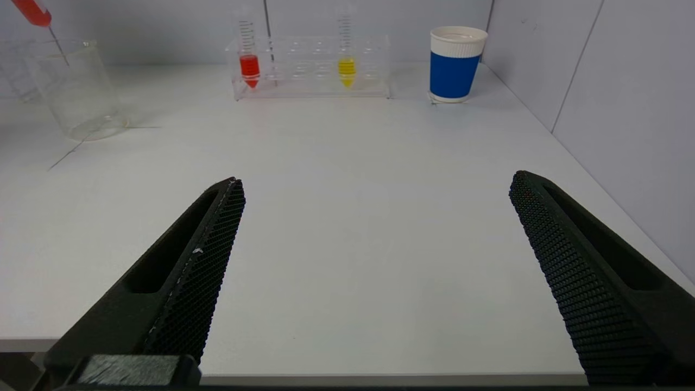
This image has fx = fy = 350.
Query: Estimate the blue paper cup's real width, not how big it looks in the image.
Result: From the image, the width of the blue paper cup is estimated at 2.4 inches.
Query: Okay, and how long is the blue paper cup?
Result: Measured end to end, the blue paper cup is approximately 4.4 inches.
